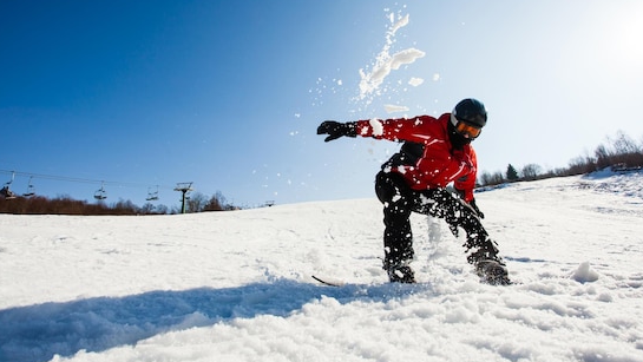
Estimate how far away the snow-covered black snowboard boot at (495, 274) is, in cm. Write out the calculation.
Endpoints: (476, 272), (508, 272)
Physical span: about 27.0 cm
Span in pixels = 508 - 476 = 32 px
Focal length: about 340 px
Distance from the camera = focal length * physical span / span in pixels = 340 * 27.0 / 32 = 286.9 cm
